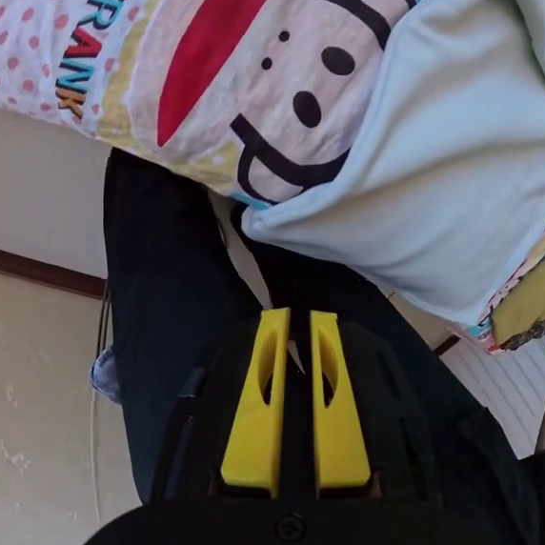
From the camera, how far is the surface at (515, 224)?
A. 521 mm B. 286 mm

B

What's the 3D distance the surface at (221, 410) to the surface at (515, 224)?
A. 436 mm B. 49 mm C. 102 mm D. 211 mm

A

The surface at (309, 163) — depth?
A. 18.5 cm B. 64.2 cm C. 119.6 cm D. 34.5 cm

A

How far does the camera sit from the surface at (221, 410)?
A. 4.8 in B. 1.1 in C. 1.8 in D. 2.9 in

D

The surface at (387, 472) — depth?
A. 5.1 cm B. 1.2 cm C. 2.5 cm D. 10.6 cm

A

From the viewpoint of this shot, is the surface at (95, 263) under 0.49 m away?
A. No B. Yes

A

